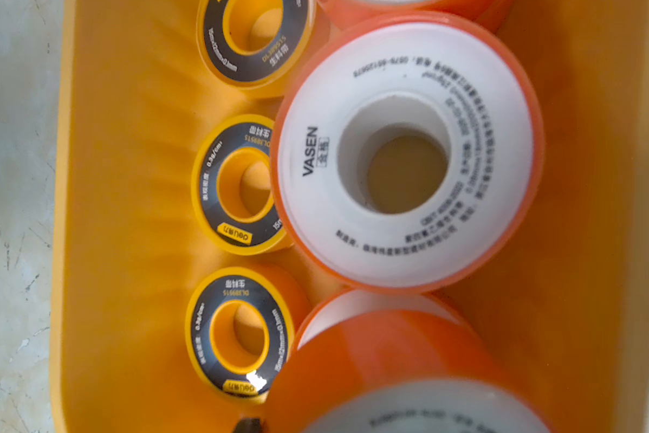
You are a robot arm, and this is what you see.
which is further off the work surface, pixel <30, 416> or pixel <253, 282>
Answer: Pixel <253, 282>.
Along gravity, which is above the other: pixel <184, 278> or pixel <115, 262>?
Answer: Pixel <115, 262>.
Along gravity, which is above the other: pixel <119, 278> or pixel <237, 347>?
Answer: Pixel <119, 278>.
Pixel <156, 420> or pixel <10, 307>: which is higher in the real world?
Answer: Pixel <156, 420>.
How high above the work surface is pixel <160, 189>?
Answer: 0.032 meters.
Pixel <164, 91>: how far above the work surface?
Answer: 0.032 meters.
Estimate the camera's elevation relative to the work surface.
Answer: 0.154 meters.
